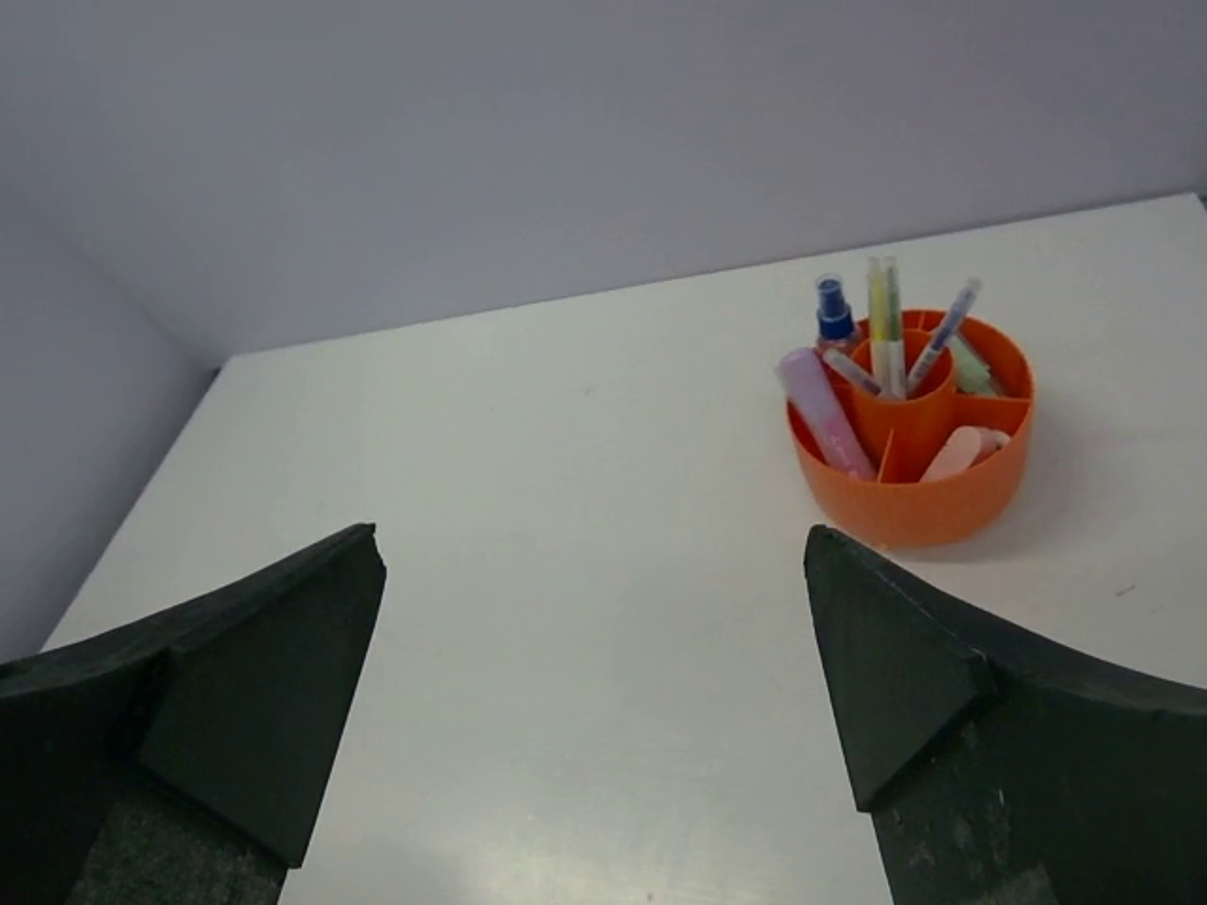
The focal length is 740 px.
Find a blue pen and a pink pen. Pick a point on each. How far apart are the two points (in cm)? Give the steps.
Blue pen: pixel (962, 306), depth: about 41.9 cm
Pink pen: pixel (802, 376), depth: about 46.0 cm
Difference in the image plane: about 8.9 cm
Depth difference = 46.0 - 41.9 = 4.1 cm
Distance = sqrt(difference in the image plane^2 + depth difference^2) = sqrt(8.9^2 + 4.1^2) = 9.8 cm
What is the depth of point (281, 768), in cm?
10.5
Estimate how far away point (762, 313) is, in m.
0.681
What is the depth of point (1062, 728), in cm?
6.2
